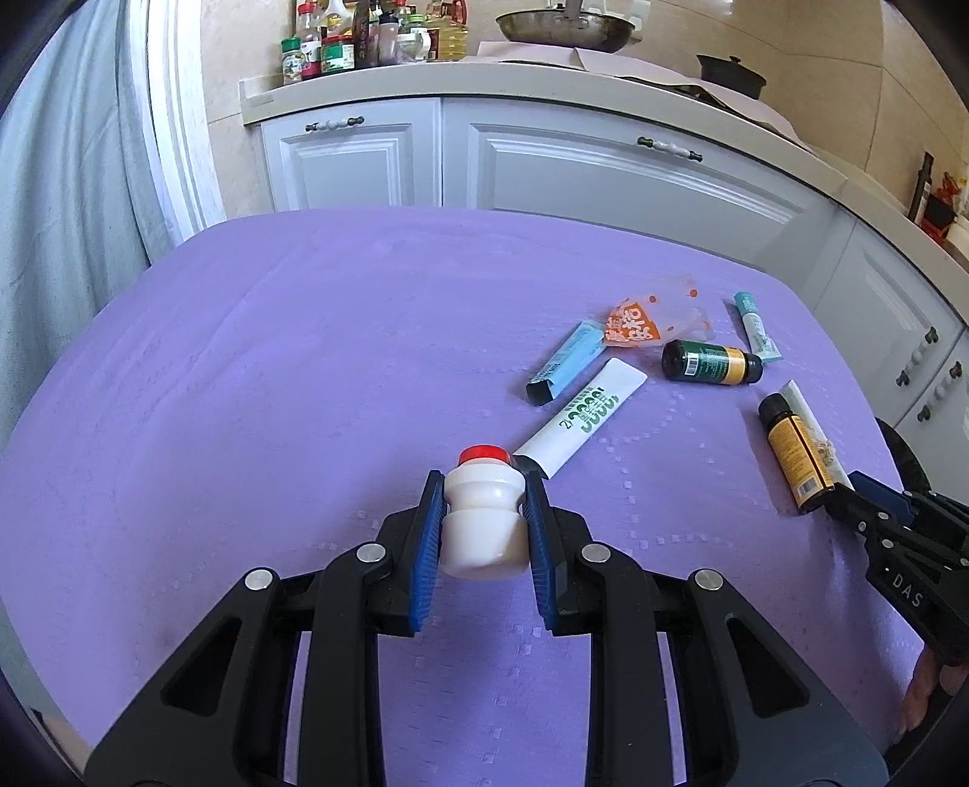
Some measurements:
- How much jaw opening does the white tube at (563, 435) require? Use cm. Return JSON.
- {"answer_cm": 1.7}
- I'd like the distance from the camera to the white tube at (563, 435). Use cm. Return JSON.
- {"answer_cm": 15.6}
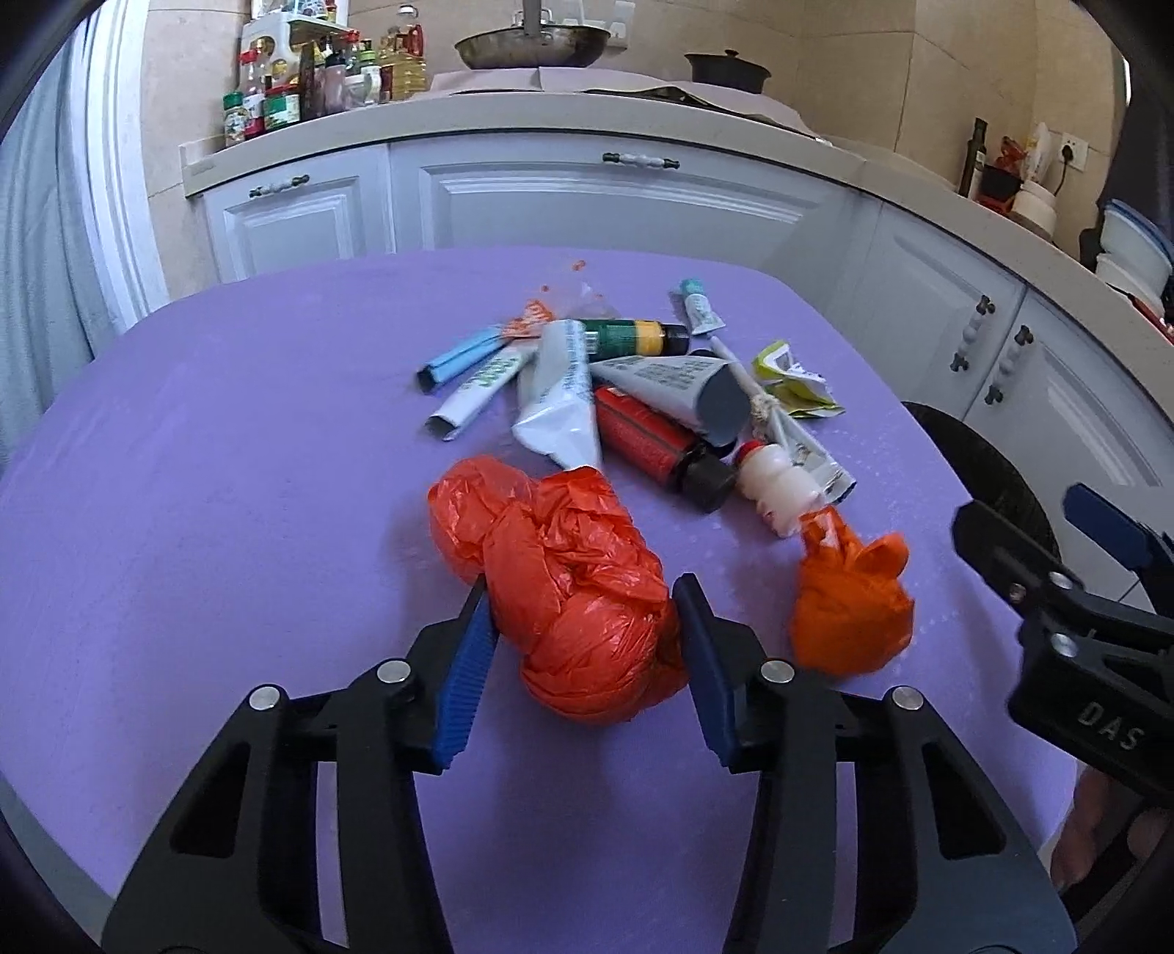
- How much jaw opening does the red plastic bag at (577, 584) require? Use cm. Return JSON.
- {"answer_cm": 4.2}
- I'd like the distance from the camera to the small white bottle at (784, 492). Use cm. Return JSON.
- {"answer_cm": 15.7}
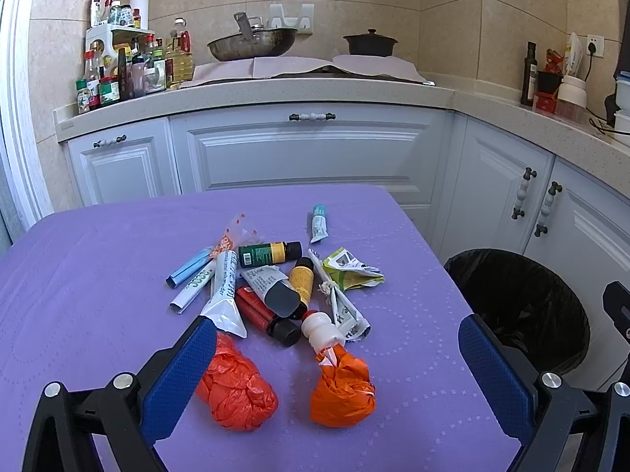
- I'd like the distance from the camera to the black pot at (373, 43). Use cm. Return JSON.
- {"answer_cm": 84.2}
